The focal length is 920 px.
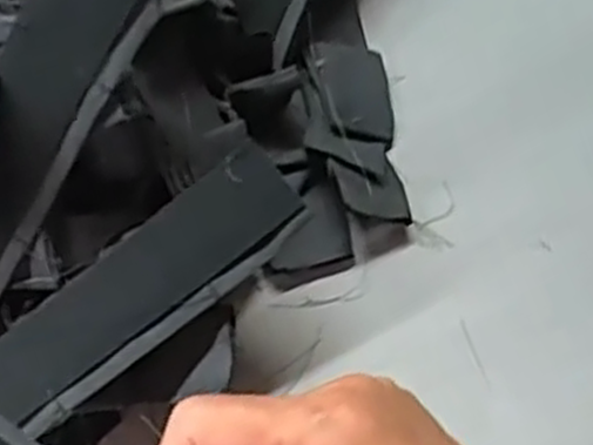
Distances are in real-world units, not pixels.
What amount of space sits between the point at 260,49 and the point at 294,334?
0.137m

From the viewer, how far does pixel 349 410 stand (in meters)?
0.246

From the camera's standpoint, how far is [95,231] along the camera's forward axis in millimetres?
407

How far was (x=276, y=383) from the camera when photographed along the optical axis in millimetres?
434

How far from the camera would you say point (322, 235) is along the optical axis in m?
0.464

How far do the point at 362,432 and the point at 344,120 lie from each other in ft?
0.818

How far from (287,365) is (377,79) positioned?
0.541ft

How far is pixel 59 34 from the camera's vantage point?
14.30 inches

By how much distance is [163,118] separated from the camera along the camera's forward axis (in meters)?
0.400

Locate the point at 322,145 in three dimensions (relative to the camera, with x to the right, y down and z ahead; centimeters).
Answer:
(1.2, -3.7, 46.0)

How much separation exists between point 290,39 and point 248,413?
258mm

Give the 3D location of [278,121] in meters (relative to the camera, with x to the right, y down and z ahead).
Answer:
(-0.009, -0.049, 0.463)

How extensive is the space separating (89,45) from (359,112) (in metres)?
0.163

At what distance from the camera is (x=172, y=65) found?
0.417m

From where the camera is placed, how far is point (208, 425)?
0.251 metres

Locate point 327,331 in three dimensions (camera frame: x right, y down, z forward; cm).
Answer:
(1.5, 5.4, 44.8)

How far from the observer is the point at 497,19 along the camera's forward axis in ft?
1.779

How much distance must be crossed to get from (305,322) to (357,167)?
7.9 centimetres
